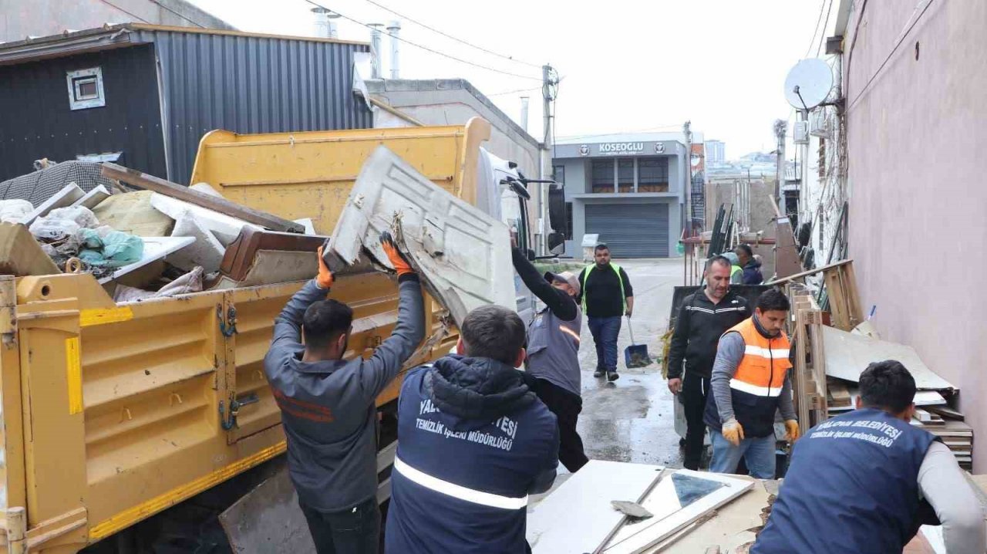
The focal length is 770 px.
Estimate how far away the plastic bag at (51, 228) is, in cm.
294.9
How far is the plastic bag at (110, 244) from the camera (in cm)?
297.7
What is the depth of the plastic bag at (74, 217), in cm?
328.7
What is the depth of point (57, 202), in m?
3.51
